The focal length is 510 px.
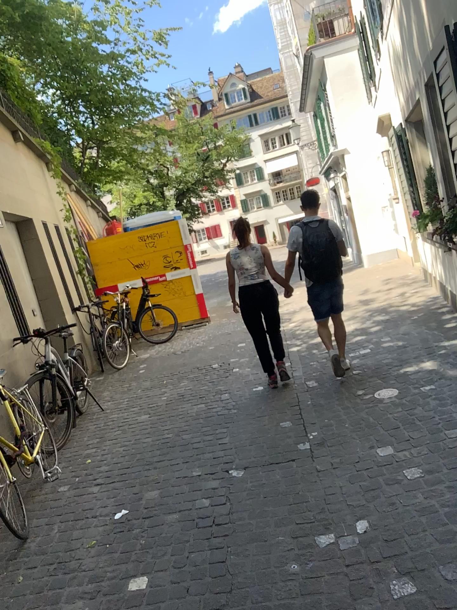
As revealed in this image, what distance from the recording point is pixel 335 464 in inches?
124

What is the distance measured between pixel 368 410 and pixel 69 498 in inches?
88.2

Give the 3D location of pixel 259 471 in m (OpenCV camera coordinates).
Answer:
(0.19, 1.08, 3.29)

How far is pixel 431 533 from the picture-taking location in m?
2.27

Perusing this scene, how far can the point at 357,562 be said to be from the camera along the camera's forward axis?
2227 mm

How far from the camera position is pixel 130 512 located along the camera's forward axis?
10.1 ft

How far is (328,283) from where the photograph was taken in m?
4.69

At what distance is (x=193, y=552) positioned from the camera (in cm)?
253

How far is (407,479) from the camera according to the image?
109 inches

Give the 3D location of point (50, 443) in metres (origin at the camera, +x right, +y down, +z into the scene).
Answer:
(-1.59, 1.24, 4.52)

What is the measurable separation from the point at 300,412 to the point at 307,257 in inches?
53.4

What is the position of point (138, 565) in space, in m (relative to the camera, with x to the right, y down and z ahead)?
(-0.45, 1.29, 2.52)

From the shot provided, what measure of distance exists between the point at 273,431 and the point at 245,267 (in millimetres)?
1621

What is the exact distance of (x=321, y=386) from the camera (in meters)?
4.68

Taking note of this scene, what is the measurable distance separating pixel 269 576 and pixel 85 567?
3.22ft

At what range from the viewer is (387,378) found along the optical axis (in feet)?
14.3
